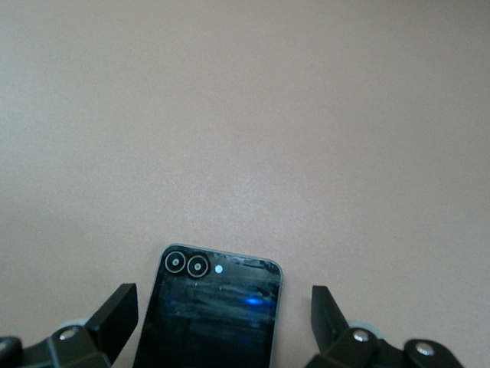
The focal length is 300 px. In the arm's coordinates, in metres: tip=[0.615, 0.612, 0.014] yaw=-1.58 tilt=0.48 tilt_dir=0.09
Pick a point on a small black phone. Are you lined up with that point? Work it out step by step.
Small black phone: at (207, 314)
Going straight down, the gripper lands at: (228, 293)
Gap right in the picture ≈ -0.011 m
Gap up in the picture ≈ -0.011 m
Picture right, in the arm's axes = (cos(yaw), sin(yaw)) = (cos(-1.58), sin(-1.58)) = (-0.009, -1.000)
Picture up, in the arm's axes = (-sin(yaw), cos(yaw)) = (1.000, -0.009)
Move = gap right * picture right + gap up * picture up = -0.011 * (-0.009, -1.000) + (-0.011) * (1.000, -0.009) = (-0.011, 0.011) m
Target = tip + move = (0.615, 0.612) + (-0.011, 0.011) = (0.604, 0.623) m
Distance to move = sqrt((-0.011)^2 + 0.011^2) = 0.016 m
Lined up (within 0.02 m)? 0.016 < 0.02, so yes
